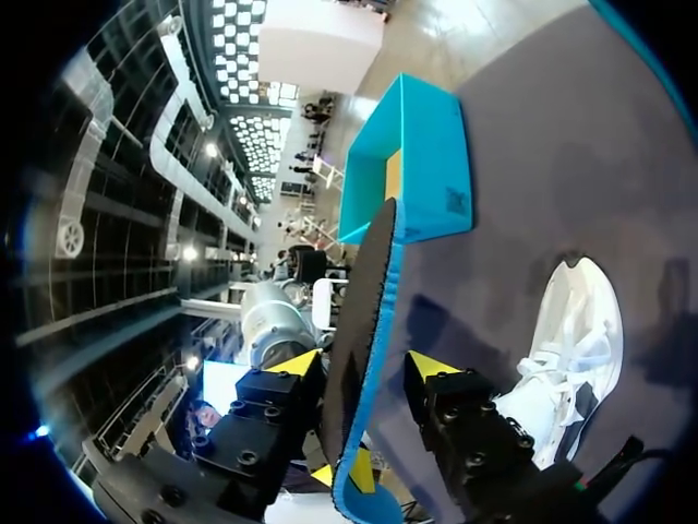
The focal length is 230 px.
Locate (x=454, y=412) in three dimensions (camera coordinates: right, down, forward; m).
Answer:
(0.031, 0.050, 0.063)

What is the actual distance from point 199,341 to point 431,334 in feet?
24.984

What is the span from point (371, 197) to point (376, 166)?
0.364 feet

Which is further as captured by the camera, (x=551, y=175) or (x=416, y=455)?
(x=416, y=455)

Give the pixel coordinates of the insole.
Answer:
(365, 317)

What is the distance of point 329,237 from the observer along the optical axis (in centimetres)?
421.5

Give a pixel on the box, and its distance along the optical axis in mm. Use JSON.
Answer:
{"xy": [420, 164], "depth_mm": 311}

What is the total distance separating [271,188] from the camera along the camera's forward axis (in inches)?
270.21

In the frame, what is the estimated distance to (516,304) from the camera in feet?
0.842

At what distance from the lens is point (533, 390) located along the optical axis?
11.5cm

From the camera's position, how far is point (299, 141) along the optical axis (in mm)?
6214

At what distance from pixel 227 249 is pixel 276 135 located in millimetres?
4111

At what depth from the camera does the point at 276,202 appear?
22.254 ft

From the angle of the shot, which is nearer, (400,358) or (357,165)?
(400,358)

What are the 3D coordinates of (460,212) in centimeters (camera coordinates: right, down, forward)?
(15.5, -9.0, 33.8)

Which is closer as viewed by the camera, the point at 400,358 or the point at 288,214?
the point at 400,358

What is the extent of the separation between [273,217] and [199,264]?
2.941 meters

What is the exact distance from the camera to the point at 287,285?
10.315 ft

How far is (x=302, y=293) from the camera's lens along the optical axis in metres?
3.156
